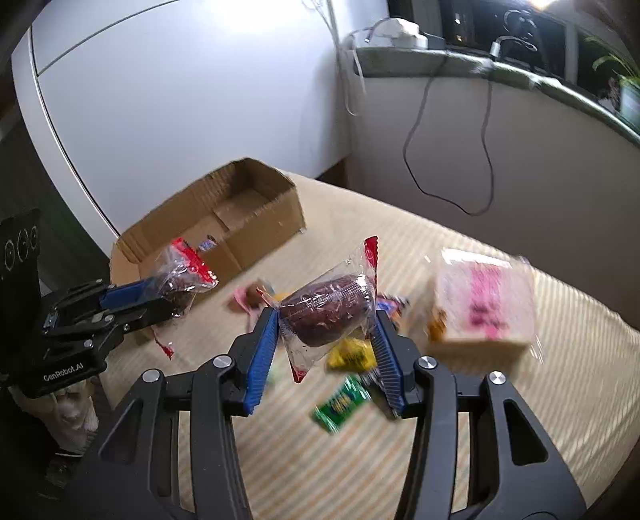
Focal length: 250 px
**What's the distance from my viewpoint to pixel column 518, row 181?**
about 39 cm

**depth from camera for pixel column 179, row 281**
about 16 cm

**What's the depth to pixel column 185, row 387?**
about 7 cm

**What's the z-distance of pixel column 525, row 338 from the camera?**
about 14 cm

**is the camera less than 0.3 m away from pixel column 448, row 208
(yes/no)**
no

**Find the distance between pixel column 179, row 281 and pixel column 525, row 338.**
about 28 cm

